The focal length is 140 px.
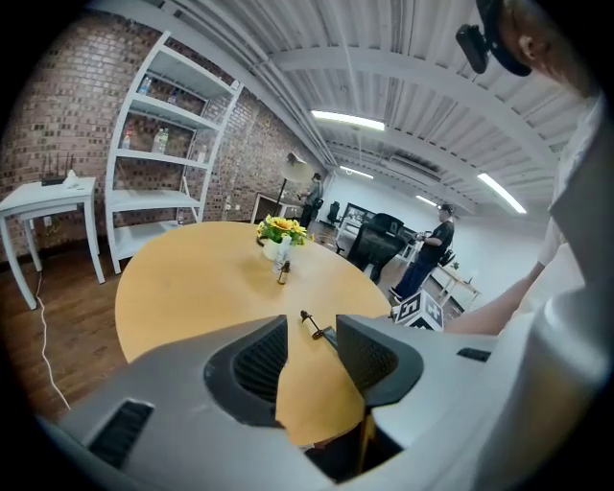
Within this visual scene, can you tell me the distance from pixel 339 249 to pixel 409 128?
277.8 centimetres

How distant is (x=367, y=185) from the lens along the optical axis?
15.376 ft

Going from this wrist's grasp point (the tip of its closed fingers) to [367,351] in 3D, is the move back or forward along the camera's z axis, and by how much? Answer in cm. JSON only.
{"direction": "back", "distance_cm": 4.0}

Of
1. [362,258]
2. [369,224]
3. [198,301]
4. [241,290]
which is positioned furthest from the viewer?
[362,258]

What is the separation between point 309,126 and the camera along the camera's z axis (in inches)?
111.06

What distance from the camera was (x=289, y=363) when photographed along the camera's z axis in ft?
0.77

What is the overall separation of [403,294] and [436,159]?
2.71 metres

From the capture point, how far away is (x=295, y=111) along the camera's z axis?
2.26 metres

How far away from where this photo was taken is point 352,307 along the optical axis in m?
0.48

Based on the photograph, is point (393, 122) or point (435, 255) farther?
point (393, 122)

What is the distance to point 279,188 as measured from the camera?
3.65m

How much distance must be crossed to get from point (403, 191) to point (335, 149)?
105.86 inches

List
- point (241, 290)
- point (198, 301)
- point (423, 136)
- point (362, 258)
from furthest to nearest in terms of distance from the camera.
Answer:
point (423, 136) > point (362, 258) > point (241, 290) > point (198, 301)

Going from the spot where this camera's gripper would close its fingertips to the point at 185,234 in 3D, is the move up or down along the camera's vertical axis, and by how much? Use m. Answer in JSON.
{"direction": "up", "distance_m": 0.080}

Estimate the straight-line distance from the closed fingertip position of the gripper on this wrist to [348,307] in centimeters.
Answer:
42.5

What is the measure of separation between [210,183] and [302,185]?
321.2 centimetres

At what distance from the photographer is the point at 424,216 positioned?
13.779 ft

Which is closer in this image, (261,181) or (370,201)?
(261,181)

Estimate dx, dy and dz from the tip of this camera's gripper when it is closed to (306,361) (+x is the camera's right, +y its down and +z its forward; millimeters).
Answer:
(-15, 199, 142)

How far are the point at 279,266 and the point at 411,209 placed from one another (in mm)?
5346

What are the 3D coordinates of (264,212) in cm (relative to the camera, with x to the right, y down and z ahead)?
(-115.6, -72.3, 352.7)

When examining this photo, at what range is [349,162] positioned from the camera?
15.302 feet

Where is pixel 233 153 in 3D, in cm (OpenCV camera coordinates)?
(-127.0, -144.9, 203.1)

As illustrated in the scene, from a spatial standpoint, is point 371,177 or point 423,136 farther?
point 371,177

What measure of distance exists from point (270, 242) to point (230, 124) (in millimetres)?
2359

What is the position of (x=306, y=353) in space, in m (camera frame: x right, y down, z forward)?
(-0.008, 0.247, 0.270)

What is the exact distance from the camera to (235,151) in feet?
6.69
